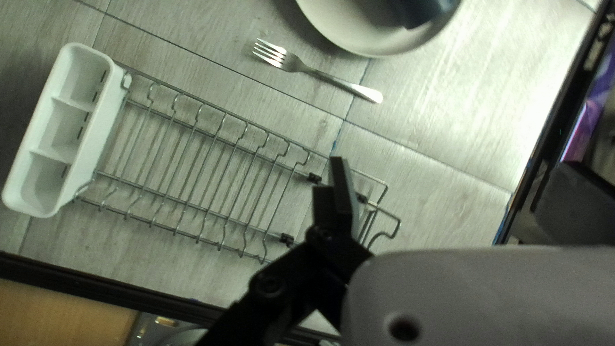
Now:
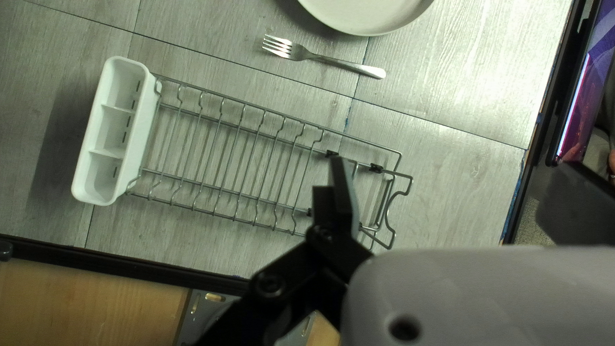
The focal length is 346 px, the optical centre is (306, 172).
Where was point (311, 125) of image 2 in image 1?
[295, 144]
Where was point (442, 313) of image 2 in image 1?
on the gripper
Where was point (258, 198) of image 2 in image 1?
[227, 217]
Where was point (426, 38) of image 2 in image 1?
[429, 66]
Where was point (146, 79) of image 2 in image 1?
[111, 72]
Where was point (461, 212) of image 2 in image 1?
hidden
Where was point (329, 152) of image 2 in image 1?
[311, 175]
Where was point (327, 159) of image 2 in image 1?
[309, 182]
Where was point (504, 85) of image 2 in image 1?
[500, 126]
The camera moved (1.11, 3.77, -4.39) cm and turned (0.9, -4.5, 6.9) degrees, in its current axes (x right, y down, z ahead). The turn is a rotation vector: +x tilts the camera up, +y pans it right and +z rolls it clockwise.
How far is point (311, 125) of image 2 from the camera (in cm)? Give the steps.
Same point in image 1: (295, 144)
Lens distortion: small
Without the rotation = (295, 144) rotated by (-0.9, 4.5, -6.9) degrees = (319, 149)
Disparity in y = 149 − 125 = 24 px
Pixels from centre = 149 − 172 = -23 px
Depth = (focal length × move down − pixels from centre × move ahead) ÷ disparity = (346 × 3.77 − (-23) × (-4.39)) ÷ 24 = (1304.42 − 100.97) ÷ 24 = 1203.45 ÷ 24 = 50.1 cm
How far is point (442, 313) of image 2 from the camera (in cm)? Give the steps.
Same point in image 1: it moves with the camera, so can't triangulate
Estimated depth ≈ 6.7 cm
